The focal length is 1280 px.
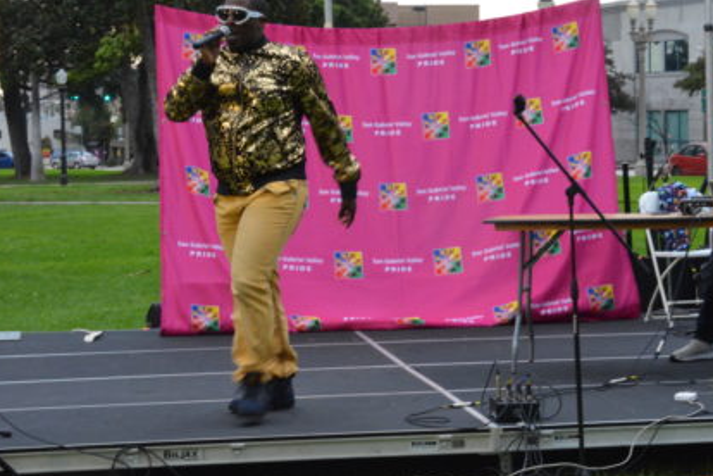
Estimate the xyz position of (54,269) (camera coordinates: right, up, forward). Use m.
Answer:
(-3.86, -0.41, 16.62)

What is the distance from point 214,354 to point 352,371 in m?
1.28

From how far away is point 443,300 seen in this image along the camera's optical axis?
9706mm

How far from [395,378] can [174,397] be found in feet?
4.12

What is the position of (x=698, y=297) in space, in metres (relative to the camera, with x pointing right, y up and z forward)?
(2.71, -0.47, 10.07)

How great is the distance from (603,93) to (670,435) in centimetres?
450

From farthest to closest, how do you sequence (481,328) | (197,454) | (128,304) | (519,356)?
1. (128,304)
2. (481,328)
3. (519,356)
4. (197,454)

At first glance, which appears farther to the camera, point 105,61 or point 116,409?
point 105,61

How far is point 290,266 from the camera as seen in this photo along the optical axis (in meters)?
9.66

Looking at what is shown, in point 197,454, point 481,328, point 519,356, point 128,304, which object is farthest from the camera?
point 128,304

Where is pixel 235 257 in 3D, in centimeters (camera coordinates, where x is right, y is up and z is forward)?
(-57, -9, 607)

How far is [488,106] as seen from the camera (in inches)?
382

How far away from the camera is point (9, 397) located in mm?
7028

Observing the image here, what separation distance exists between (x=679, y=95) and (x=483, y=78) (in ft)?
168

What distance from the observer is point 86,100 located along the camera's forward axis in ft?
200

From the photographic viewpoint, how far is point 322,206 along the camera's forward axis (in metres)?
9.69

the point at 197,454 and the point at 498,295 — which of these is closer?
the point at 197,454

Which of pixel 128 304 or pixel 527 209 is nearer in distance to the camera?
pixel 527 209

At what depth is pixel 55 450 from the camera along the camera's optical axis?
5534 millimetres

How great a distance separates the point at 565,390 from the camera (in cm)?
666

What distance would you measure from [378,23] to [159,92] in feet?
128

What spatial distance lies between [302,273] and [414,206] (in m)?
0.98

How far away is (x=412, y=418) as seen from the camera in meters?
5.92
